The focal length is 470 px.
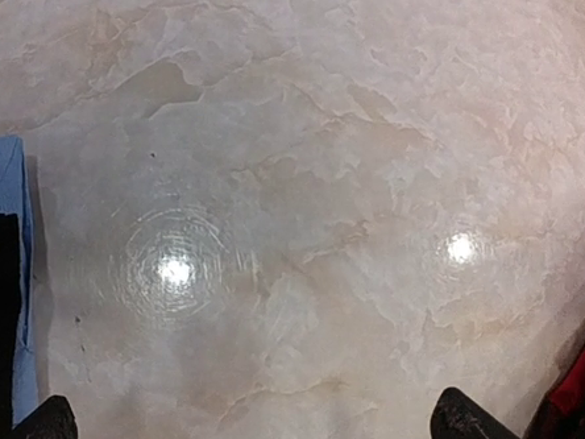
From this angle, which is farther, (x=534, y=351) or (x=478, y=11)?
(x=478, y=11)

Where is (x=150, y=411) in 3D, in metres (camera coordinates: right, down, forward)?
(-0.061, 0.087, 0.190)

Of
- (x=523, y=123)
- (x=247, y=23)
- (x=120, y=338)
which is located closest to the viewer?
(x=120, y=338)

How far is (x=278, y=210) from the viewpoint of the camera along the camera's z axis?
0.725 ft

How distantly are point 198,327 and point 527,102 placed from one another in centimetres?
24.0

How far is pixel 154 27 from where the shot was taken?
0.23 metres

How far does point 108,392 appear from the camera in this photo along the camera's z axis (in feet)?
0.61

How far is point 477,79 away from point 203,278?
199mm

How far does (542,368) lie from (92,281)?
0.24 meters

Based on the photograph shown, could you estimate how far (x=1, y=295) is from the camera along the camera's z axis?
148mm

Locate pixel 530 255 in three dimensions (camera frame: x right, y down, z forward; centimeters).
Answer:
(13.8, 2.2, 24.6)

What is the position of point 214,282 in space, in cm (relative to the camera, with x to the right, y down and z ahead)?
(-3.5, 2.9, 20.8)

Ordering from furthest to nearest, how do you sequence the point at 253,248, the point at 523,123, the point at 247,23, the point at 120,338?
the point at 523,123
the point at 247,23
the point at 253,248
the point at 120,338

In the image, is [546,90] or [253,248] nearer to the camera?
[253,248]

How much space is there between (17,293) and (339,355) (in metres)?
0.14

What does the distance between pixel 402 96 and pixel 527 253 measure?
0.12m

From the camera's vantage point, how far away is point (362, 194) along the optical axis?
0.23 meters

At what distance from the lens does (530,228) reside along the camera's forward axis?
250 mm

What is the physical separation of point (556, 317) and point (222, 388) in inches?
7.60

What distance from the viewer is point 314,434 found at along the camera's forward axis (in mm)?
203

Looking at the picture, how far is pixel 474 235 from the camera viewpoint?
241 mm

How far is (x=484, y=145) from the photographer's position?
10.00 inches

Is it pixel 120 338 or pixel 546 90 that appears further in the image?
pixel 546 90
